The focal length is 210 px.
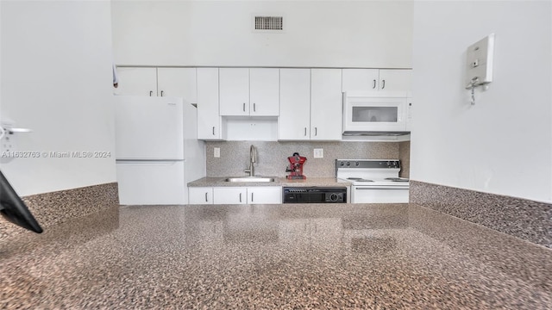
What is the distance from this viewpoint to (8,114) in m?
0.53

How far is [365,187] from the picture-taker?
2.01 metres

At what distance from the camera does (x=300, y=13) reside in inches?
87.4

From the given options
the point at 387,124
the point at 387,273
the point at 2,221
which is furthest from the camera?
the point at 387,124

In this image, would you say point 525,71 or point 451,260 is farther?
point 525,71

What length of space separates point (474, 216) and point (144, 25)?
296 centimetres

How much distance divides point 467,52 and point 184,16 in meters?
2.48

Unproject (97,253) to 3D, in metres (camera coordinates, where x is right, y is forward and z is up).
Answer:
(-0.38, 0.43, -0.21)

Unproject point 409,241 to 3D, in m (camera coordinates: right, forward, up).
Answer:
(0.32, 0.50, -0.21)

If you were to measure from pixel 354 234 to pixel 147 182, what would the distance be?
6.15 ft

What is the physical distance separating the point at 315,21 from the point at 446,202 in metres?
2.22

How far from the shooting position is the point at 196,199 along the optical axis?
1.97 meters

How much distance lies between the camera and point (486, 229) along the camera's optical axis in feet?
1.88

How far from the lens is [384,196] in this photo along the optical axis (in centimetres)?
201

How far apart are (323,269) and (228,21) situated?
2.53 m

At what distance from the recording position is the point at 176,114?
183cm

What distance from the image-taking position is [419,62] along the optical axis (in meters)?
0.89

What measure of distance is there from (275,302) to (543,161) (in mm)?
694

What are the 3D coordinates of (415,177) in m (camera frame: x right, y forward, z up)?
(0.61, 0.91, -0.10)

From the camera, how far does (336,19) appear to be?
2.23 m

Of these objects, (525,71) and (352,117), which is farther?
(352,117)

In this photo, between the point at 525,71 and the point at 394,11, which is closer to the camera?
the point at 525,71

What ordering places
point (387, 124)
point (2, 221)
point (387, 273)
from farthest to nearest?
point (387, 124) > point (2, 221) > point (387, 273)
